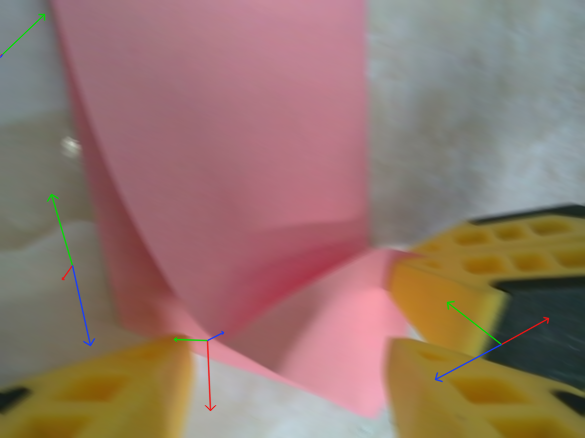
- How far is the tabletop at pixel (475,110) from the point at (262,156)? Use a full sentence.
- In the real scene, the tabletop at pixel (475,110) and the point at (262,156) are separated by 0.134 m, point to point.
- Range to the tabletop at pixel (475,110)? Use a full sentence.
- Looking through the camera, the tabletop at pixel (475,110) is about 0.184 m away.
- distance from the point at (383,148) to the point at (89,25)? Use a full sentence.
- Measured point to point, the point at (383,148) and the point at (89,25) are 0.106 m apart.
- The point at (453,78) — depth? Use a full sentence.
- The range from the camera to the point at (453,78) is 0.164 m.
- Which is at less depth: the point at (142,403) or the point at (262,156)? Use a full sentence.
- Measured from the camera, the closer of the point at (142,403) and the point at (262,156) is the point at (142,403).
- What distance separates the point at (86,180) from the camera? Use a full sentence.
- Measured from the camera, the point at (86,180) is 0.081 m away.
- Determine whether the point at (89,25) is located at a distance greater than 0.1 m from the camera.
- No.
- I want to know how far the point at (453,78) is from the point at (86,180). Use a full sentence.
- Between the point at (453,78) and the point at (86,180), the distance is 0.158 m.
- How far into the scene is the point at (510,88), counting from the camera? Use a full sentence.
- The z-distance from the camera to the point at (510,88) is 0.204 m.
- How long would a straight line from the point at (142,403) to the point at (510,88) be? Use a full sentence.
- Going straight from the point at (142,403) to the point at (510,88) covers 0.235 m.
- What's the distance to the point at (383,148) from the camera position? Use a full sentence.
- The camera is separated from the point at (383,148) by 0.143 m.
